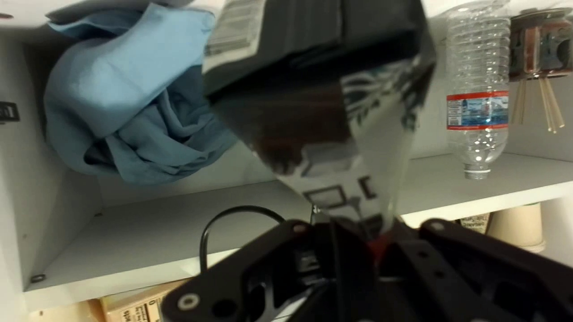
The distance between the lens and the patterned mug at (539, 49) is 0.408 metres.
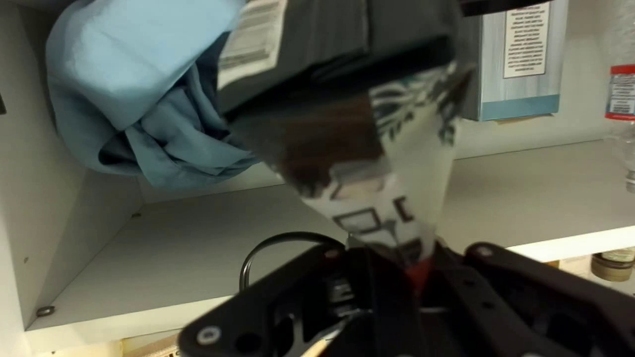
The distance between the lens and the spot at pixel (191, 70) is 0.248 metres.
